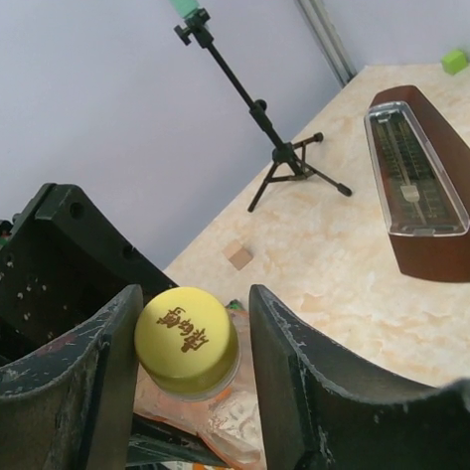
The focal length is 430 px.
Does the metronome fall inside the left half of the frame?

no

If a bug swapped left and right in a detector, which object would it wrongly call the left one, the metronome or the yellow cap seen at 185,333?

the metronome

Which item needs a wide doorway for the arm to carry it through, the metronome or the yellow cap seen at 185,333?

the metronome

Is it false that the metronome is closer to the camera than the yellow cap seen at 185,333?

yes

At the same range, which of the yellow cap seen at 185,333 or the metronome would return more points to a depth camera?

the metronome

